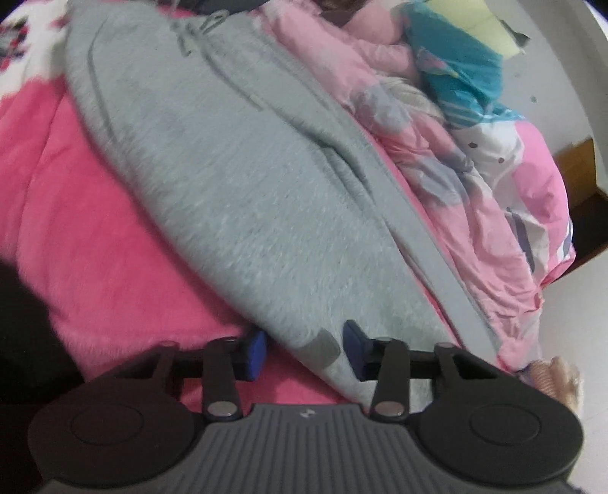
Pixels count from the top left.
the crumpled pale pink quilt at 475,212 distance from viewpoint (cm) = 62.1
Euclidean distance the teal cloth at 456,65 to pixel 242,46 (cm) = 61.9
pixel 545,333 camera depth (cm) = 150.9
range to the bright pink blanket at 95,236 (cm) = 9.9
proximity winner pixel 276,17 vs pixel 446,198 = pixel 276,17
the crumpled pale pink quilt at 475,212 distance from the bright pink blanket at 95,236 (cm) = 74.3
